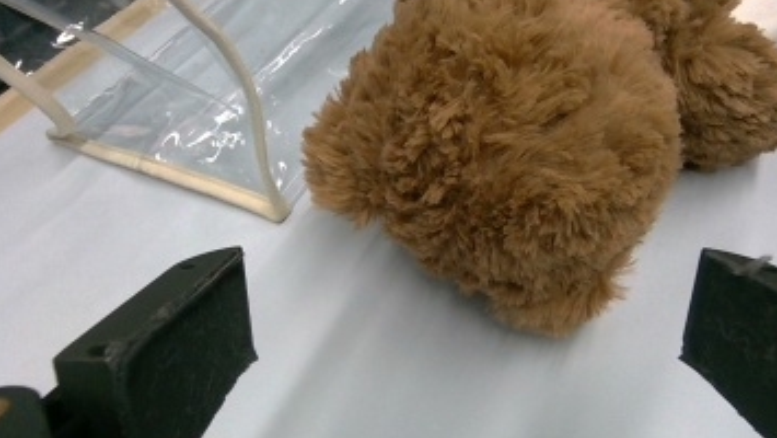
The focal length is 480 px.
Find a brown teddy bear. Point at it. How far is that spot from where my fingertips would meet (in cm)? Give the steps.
Where the fingertips would meet: pixel (465, 266), depth: about 11.4 cm
Brown teddy bear: pixel (546, 86), depth: about 13.8 cm
Forward = object depth - fingertip depth = 13.8 - 11.4 = 2.4 cm
Right of the fingertips: about 2.6 cm
Down from the fingertips: about -5.1 cm
Distance = sqrt(forward^2 + right^2 + down^2) = sqrt(2.4^2 + 2.6^2 + (-5.1)^2) = 6.2 cm
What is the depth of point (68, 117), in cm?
30.7
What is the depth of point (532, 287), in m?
0.170
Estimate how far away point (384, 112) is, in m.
0.163
